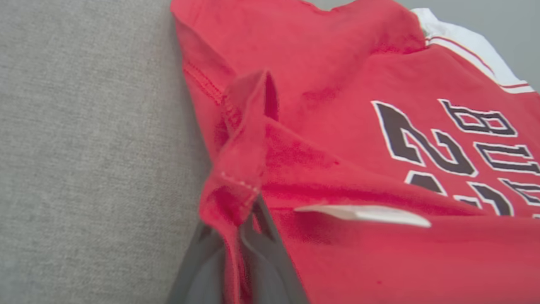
Estimate how far pixel 14,193 lies from pixel 51,292 in the physical scene.
1.6 in

Given pixel 113,172 and pixel 333,142, return the one farther from the camera.
Pixel 333,142

What distance is there between pixel 482,13 and pixel 510,8?
2.4 in

What's the camera depth reading for pixel 482,13?
28.7 in

What distance separates pixel 510,8 from the camera?
28.6 in

